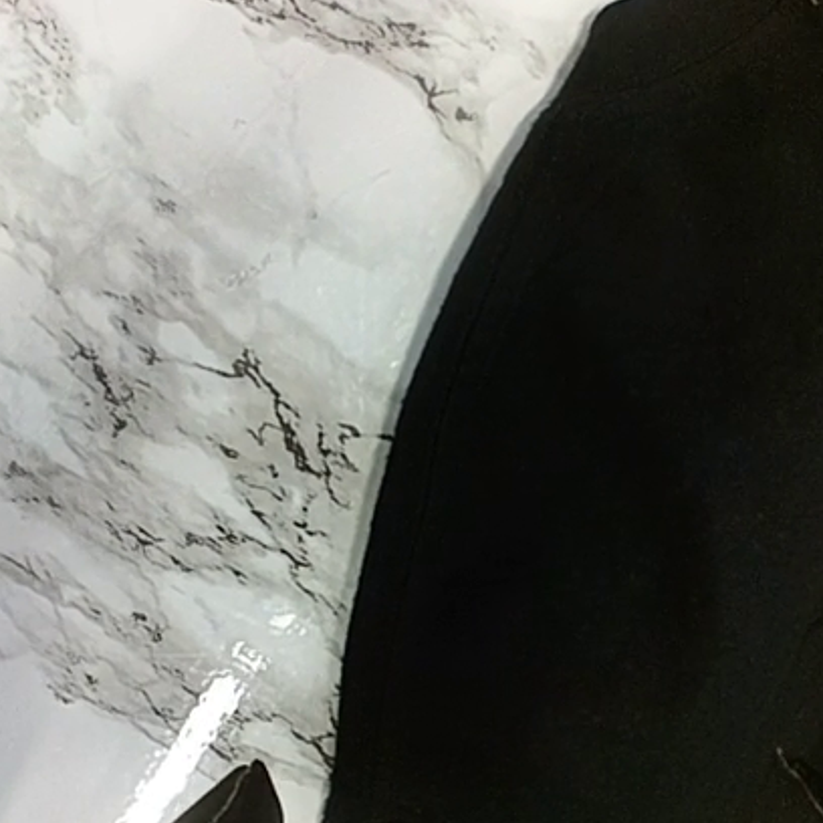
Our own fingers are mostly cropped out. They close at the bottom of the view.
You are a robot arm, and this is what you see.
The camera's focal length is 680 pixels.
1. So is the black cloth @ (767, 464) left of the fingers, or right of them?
From what I can see, right.
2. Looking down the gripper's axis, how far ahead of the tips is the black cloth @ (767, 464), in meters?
Something like 0.082 meters.
